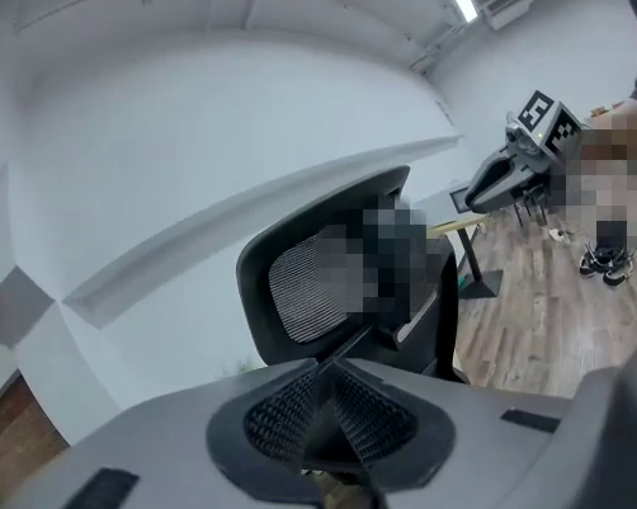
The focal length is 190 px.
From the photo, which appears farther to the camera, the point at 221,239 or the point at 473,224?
the point at 473,224

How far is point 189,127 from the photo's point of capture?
0.754 meters

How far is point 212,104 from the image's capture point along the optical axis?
82.8cm

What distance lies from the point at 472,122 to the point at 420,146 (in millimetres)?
2914

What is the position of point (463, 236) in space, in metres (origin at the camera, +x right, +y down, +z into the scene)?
(1.289, -0.169, 1.457)

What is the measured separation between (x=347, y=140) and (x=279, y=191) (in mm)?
643

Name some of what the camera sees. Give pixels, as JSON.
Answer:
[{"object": "backrest", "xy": [311, 286]}]

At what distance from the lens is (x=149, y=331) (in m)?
0.641

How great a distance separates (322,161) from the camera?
1.089 m

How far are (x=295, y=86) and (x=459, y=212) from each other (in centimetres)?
150.2

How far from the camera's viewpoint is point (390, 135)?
1.551m

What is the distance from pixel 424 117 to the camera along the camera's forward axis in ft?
7.156

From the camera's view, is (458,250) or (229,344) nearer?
(229,344)

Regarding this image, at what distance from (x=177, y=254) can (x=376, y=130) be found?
1708mm

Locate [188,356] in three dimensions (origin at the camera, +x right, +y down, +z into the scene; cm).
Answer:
(-58.4, 44.8, 69.9)

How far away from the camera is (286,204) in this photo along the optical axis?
1.060m

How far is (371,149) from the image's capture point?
134.9 cm

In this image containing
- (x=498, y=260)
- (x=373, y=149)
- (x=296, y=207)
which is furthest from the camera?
(x=498, y=260)
